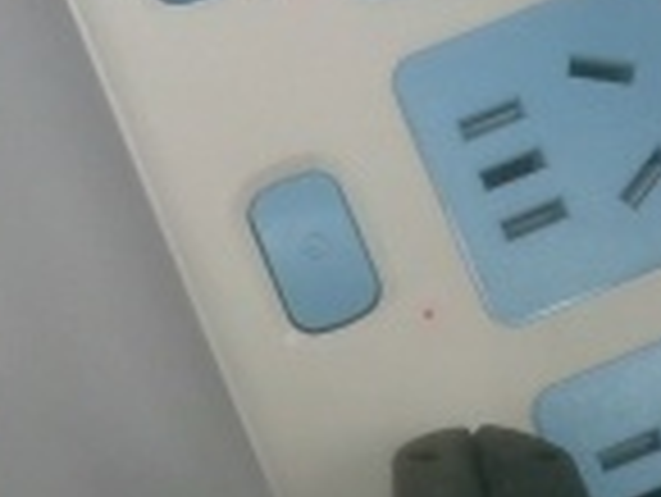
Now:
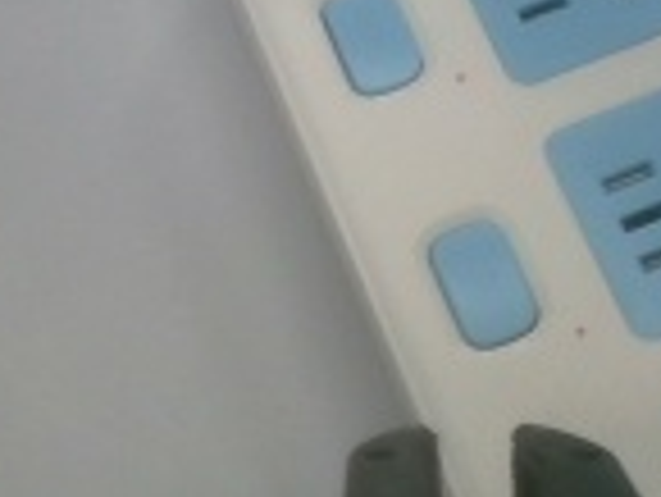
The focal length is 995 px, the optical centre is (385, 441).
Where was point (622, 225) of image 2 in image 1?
[482, 181]
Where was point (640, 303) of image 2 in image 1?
[500, 279]
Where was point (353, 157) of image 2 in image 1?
[156, 85]
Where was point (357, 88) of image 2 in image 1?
out of view
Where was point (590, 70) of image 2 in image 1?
out of view
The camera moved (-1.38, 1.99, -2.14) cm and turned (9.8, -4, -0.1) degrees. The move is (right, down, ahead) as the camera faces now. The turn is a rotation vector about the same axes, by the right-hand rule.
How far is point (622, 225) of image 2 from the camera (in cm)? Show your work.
In image 1: (482, 181)
Lens distortion: small
Corrected for the turn = (482, 181) rotated by (-9.8, 4, 0.1) degrees = (549, 355)
Parallax in y = 355 - 225 = 130 px
Pixels from centre = 355 - 441 = -86 px
Depth = (focal length * move down - pixels from centre * move ahead) / parallax = (995 * 1.99 - (-86) * (-2.14)) / 130 = (1980.05 - 184.04) / 130 = 1796.01 / 130 = 13.8 cm
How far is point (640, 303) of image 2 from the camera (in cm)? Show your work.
In image 1: (500, 279)
Lens distortion: small
Corrected for the turn = (500, 279) rotated by (-9.8, 4, 0.1) degrees = (569, 450)
Parallax in y = 450 - 303 = 147 px
Pixels from centre = 450 - 441 = 9 px
Depth = (focal length * move down - pixels from centre * move ahead) / parallax = (995 * 1.99 - 9 * (-2.14)) / 147 = (1980.05 - (-19.26)) / 147 = 1999.31 / 147 = 13.6 cm
